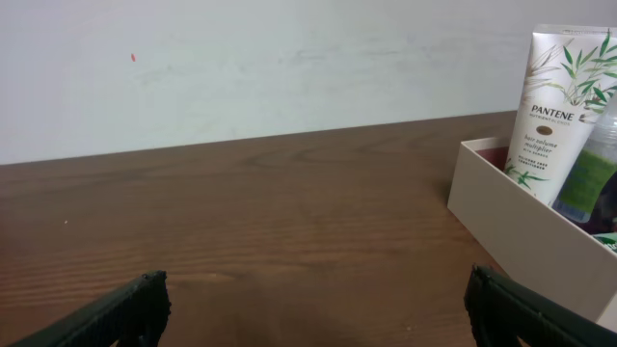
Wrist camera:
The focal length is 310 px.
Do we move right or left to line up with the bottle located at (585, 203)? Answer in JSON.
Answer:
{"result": "right"}
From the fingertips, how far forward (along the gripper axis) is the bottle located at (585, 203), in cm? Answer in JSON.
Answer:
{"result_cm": 20.7}
